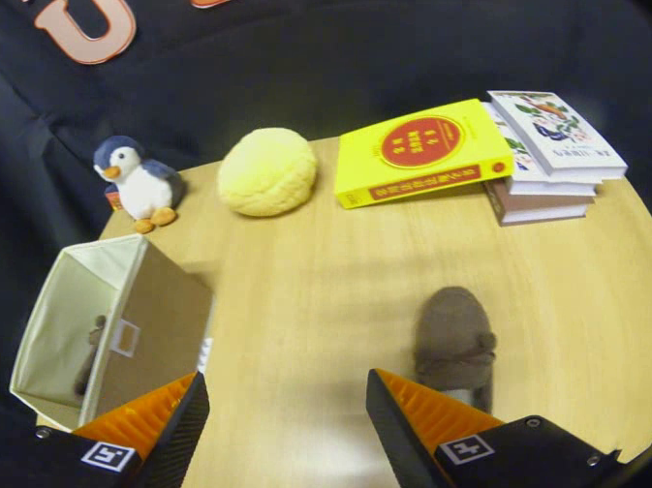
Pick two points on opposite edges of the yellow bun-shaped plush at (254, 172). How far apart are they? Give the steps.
Physical span ≈ 15.5 cm
Edges: (218, 172), (316, 172)
Span in the image = 316 - 218 = 98 px
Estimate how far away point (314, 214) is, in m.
0.505
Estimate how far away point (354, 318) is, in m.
0.380
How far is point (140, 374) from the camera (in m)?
0.299
